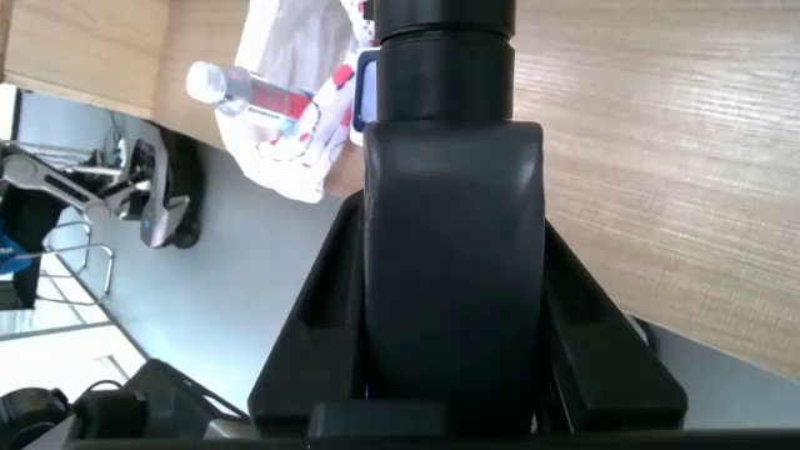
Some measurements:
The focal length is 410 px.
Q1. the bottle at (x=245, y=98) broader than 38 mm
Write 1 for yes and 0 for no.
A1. 1

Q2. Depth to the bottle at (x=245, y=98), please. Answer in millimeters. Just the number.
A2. 442

